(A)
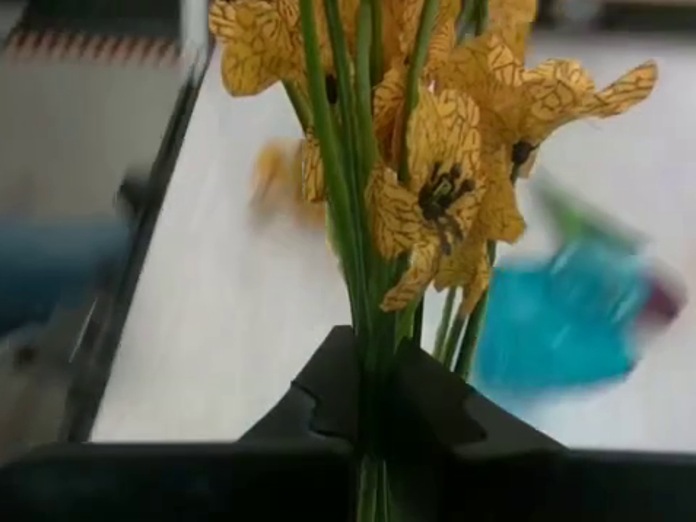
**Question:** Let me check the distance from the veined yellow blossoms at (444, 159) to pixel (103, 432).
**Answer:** approximately 298 mm

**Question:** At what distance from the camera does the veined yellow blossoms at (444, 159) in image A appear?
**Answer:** approximately 87 mm

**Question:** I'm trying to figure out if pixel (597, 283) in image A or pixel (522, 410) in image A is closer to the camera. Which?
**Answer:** pixel (597, 283) in image A

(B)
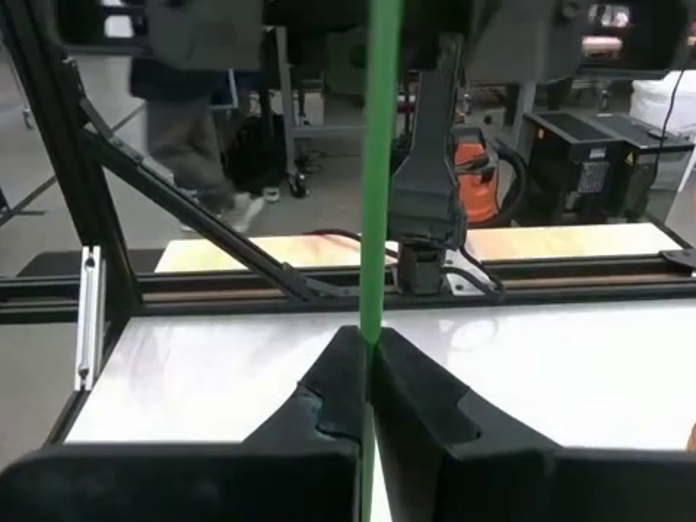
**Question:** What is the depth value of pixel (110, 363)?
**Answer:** approximately 493 mm

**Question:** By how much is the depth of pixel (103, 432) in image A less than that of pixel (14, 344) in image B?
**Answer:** 1387 mm

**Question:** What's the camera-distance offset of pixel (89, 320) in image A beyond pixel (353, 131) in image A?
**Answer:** approximately 209 mm

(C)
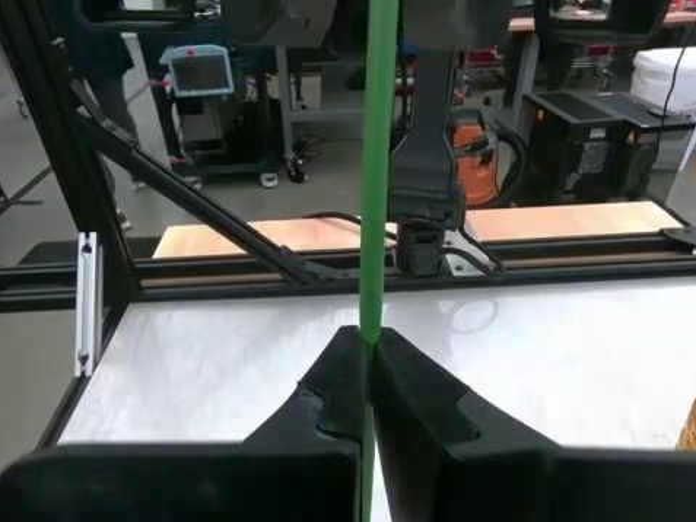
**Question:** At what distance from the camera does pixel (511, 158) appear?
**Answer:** approximately 2282 mm

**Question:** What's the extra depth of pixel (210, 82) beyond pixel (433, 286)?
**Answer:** approximately 1729 mm

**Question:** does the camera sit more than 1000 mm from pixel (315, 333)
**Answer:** nope

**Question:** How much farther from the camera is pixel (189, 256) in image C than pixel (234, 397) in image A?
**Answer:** 319 mm

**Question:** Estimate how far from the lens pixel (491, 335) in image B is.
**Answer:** approximately 526 mm

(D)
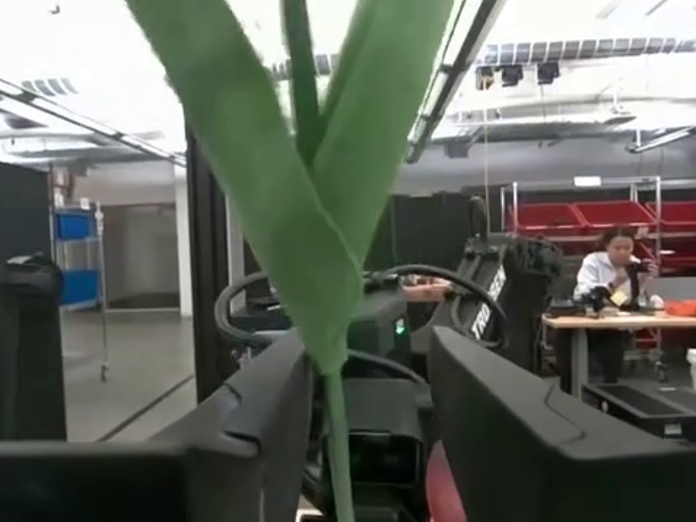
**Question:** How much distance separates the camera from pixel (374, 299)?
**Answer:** approximately 294 mm

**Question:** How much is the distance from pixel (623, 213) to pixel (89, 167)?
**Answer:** approximately 4945 mm

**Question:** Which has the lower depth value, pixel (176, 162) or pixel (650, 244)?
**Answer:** pixel (650, 244)

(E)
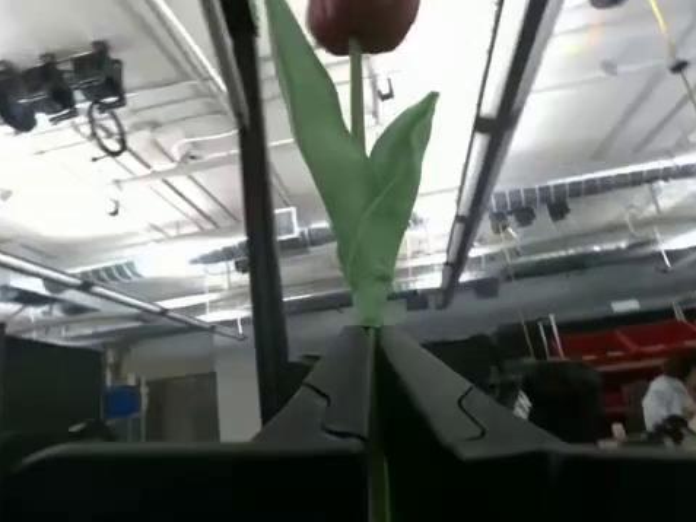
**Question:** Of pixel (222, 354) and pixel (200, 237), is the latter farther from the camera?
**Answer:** nope

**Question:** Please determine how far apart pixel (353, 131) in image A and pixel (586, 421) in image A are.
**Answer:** approximately 313 mm

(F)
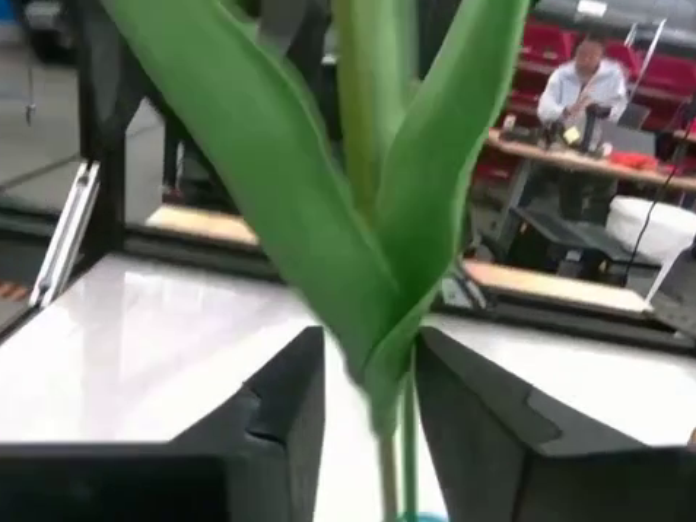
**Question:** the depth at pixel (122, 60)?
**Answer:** approximately 218 mm

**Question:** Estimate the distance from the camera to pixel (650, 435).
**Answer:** approximately 428 mm

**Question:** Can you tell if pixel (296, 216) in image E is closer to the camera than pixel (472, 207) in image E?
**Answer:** nope

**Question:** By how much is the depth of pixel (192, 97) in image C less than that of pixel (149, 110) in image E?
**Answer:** 366 mm

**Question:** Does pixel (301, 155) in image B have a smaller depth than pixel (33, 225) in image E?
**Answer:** yep

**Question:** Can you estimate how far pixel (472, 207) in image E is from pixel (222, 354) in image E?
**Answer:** approximately 3146 mm

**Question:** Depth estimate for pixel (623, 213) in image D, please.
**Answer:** approximately 3807 mm

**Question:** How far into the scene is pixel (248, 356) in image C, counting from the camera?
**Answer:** approximately 483 mm

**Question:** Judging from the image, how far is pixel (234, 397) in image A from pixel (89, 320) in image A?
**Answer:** approximately 106 mm

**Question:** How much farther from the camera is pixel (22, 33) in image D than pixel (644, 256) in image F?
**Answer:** 1106 mm

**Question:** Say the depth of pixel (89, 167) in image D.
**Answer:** approximately 4703 mm

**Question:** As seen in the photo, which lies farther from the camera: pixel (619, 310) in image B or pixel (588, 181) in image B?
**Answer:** pixel (588, 181) in image B

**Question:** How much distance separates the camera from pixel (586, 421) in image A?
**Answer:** approximately 322 mm

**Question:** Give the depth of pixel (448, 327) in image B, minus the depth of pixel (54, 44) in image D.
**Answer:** -2804 mm

